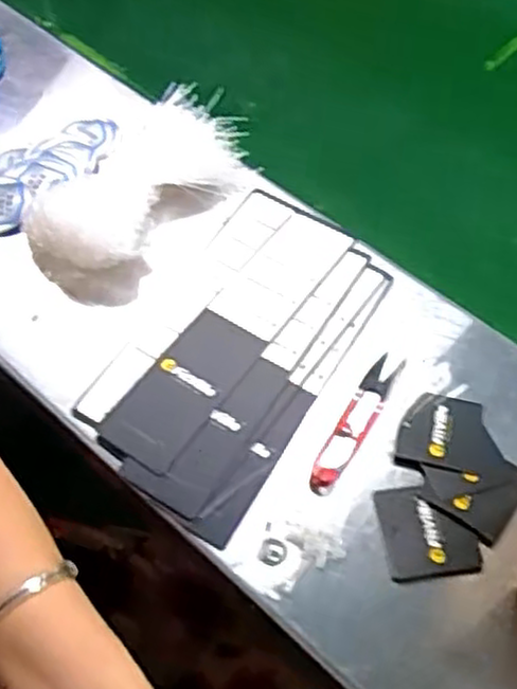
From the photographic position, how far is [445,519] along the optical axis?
45.4 cm

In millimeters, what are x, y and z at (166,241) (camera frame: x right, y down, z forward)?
(-66, -74, 567)

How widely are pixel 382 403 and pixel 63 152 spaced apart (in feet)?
1.011

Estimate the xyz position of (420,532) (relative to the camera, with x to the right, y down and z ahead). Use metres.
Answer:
(0.091, 0.106, 0.451)

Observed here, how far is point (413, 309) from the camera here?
533mm

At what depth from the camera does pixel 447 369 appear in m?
0.508

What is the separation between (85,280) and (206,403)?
13.3cm

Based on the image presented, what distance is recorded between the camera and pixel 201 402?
486 mm

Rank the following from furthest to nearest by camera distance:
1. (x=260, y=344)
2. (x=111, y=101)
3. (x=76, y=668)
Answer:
(x=111, y=101), (x=260, y=344), (x=76, y=668)

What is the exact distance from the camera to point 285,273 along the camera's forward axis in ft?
1.764

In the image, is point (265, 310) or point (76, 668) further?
point (265, 310)

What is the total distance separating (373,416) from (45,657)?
0.225 meters

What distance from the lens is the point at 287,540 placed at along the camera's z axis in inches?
17.60

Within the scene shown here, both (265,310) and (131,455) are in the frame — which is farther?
(265,310)

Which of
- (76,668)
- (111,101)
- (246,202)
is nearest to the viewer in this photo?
(76,668)

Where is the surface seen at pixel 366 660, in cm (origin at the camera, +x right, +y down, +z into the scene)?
(5.5, 16.3, 41.7)

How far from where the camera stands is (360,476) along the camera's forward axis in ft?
1.531

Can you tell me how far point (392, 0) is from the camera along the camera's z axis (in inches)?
35.00

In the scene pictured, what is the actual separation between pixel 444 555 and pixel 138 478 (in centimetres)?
17.7

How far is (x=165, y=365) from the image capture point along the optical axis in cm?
50.0

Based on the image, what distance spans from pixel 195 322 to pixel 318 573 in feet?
0.579

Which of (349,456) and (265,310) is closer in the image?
(349,456)

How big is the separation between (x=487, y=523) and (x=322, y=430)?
10.8cm
